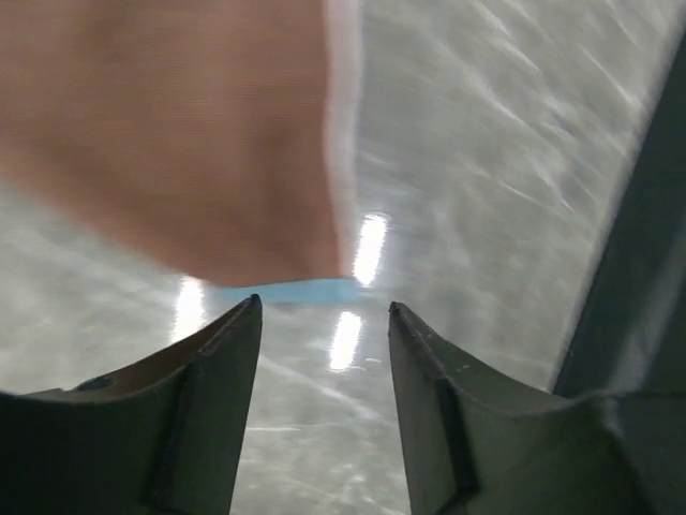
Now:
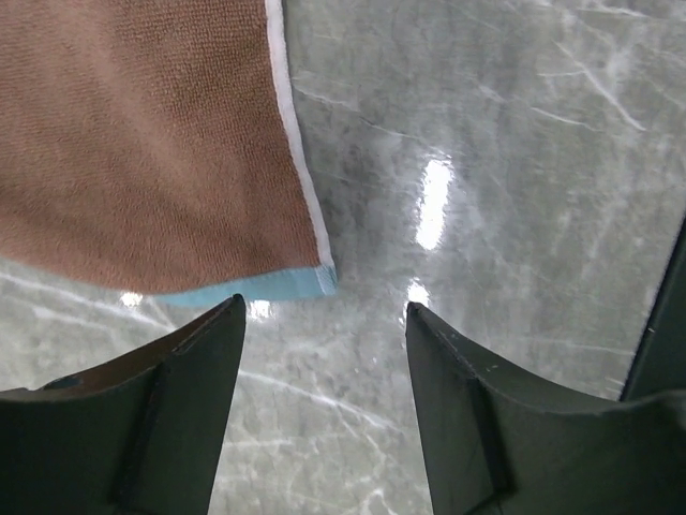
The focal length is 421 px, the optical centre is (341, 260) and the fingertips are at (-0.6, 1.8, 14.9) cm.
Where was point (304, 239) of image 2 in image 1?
[328, 254]
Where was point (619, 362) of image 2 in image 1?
[546, 374]
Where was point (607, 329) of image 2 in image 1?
[539, 348]
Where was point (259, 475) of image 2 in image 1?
[262, 460]
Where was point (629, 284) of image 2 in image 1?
[555, 314]
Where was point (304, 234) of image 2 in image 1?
[329, 250]
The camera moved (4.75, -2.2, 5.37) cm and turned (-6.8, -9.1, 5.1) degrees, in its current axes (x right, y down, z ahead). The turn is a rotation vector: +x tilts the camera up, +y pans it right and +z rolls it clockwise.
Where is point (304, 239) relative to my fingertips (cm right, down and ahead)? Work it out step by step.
In image 1: (328, 254)
Lens distortion: small
With the camera's turn undone = (328, 254) rotated by (6.8, 9.1, -5.1) degrees = (393, 202)
Disparity in x = 393 - 304 = 89 px
Pixels from centre = 393 - 341 = 52 px
Depth = (focal length · move right - pixels from centre · move ahead) / disparity = (421 · 4.75 - 52 · 5.37) / 89 = (1999.75 - 279.24) / 89 = 1720.51 / 89 = 19.3 cm
Right of the camera = (x - centre x) · depth / focal length = (304 - 341) · 19.3 / 421 = -1.7 cm
Down from the camera = (y - centre y) · depth / focal length = (239 - 260) · 19.3 / 421 = -1.0 cm
From the fingertips = (right, down, depth) - fingertips = (-1.7, -1.0, 19.3) - (-0.6, 1.8, 14.9) = (-1.1, -2.8, 4.4) cm
Between the fingers? no
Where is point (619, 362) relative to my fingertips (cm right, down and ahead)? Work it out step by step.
In image 1: (546, 374)
Lens distortion: small
With the camera's turn undone = (546, 374) rotated by (6.8, 9.1, -5.1) degrees = (638, 307)
Disparity in y = 307 - 362 = -55 px
Pixels from centre = 307 - 260 = 47 px
Depth = (focal length · move down - pixels from centre · move ahead) / disparity = (421 · (-2.2) - 47 · 5.37) / (-55) = (-926.2 - 252.39) / (-55) = -1178.59 / (-55) = 21.4 cm
Right of the camera ≈ 14.3 cm
Down from the camera ≈ 5.3 cm
From the fingertips = (right, down, depth) - fingertips = (14.3, 5.3, 21.4) - (-0.6, 1.8, 14.9) = (14.9, 3.5, 6.5) cm
Between the fingers? no
